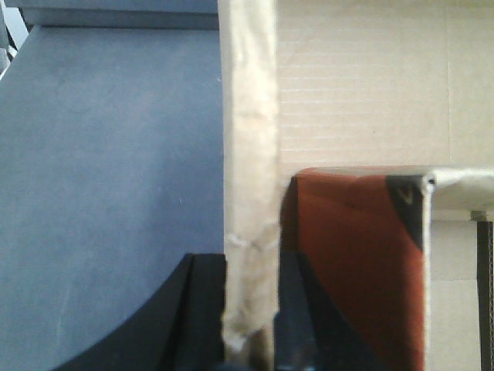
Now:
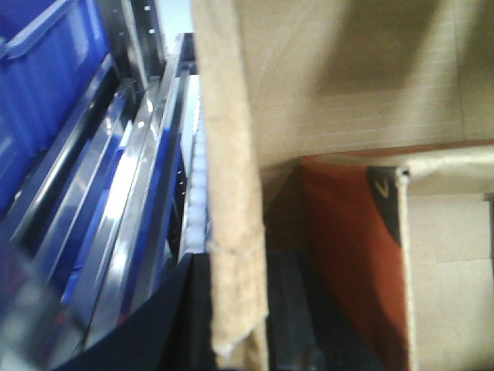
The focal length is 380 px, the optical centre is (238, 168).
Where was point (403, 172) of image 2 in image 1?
[429, 181]
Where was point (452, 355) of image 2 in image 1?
out of view
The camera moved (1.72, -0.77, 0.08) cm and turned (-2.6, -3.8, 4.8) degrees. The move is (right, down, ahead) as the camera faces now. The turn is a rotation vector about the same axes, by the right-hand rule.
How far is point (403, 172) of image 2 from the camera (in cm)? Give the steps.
Match in image 1: (429, 181)
Lens distortion: small
With the camera's turn undone = (429, 181) rotated by (2.6, 3.8, -4.8) degrees = (461, 146)
Shift in x = 461 - 403 = 58 px
Pixels from centre = 461 - 238 = 223 px
Depth = (focal length * move right - pixels from centre * move ahead) / shift = (380 * 1.72 - 223 * 0.08) / 58 = (653.6 - 17.84) / 58 = 635.76 / 58 = 11.0 cm
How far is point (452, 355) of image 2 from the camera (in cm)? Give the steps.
Match in image 1: out of view, so can't triangulate
Depth ~ 25.0 cm
